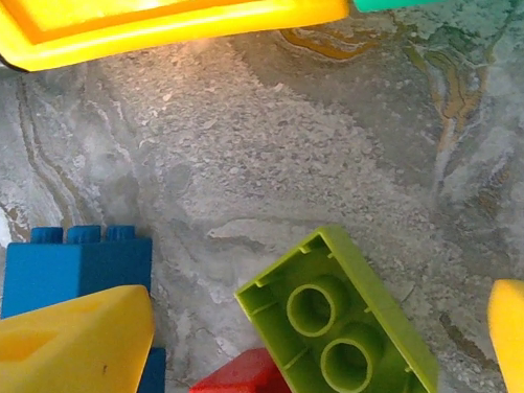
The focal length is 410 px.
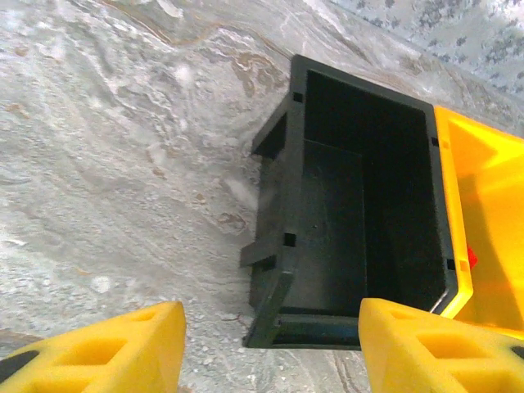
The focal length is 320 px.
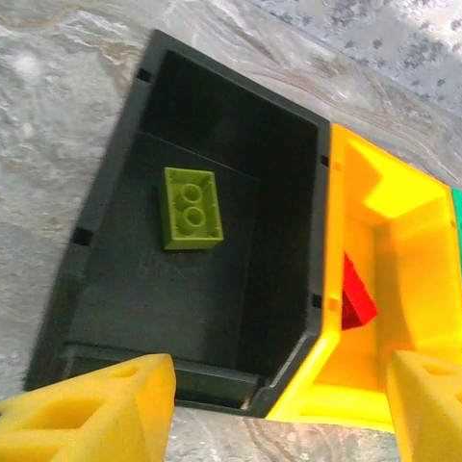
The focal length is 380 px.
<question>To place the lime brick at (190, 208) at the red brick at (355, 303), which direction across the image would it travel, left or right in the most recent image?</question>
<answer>right</answer>
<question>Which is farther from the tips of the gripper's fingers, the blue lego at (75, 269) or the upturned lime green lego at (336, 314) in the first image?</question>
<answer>the blue lego</answer>
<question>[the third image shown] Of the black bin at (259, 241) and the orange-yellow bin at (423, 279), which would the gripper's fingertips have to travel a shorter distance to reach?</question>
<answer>the black bin</answer>
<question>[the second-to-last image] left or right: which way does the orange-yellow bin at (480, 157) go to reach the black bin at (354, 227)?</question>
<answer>left</answer>
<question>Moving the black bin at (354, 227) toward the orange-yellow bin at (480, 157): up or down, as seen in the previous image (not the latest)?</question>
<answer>up</answer>
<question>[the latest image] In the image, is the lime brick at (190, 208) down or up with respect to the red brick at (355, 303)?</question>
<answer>up</answer>
